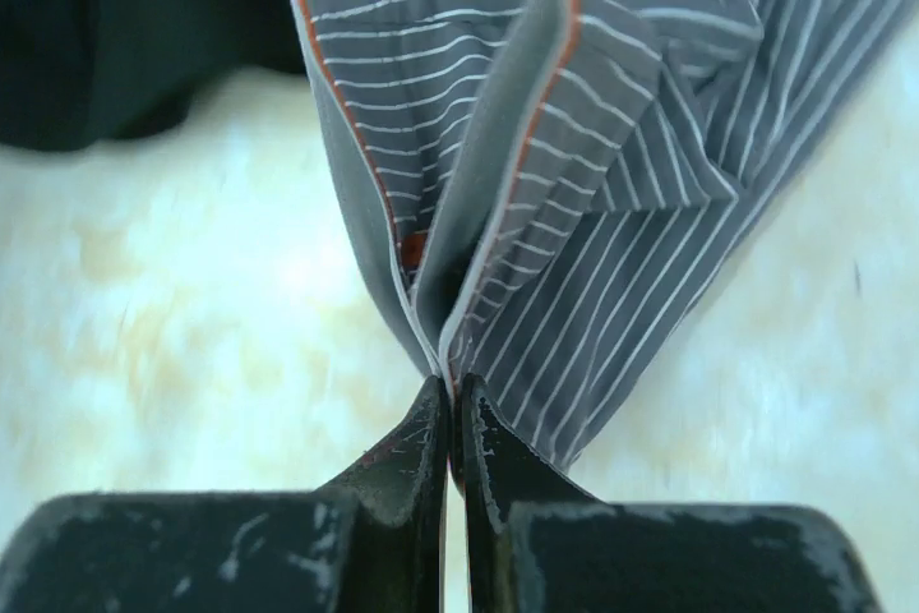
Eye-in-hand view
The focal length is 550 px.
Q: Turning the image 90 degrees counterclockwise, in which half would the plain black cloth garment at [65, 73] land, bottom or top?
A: bottom
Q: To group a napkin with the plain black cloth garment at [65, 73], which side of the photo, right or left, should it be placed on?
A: left
